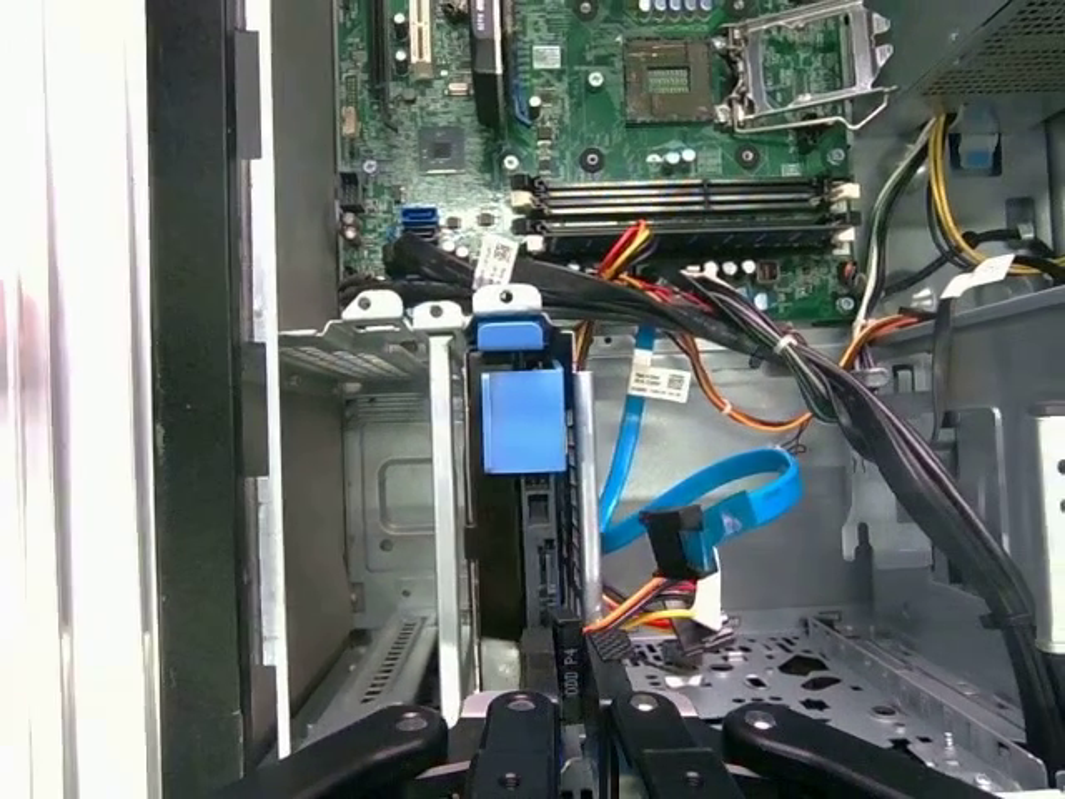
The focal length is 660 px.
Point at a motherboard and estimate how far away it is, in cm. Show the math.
Pixel: (544, 124)
Edge pixels: (340, 161), (847, 161)
Size in pixels = 847 - 340 = 507 px
Actual size ≈ 24.2 cm
Depth = focal length * actual size / size in pixels = 660 * 24.2 / 507 = 31.5 cm
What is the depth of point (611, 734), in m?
0.11
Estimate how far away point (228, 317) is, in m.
0.15
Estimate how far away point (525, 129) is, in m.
0.31
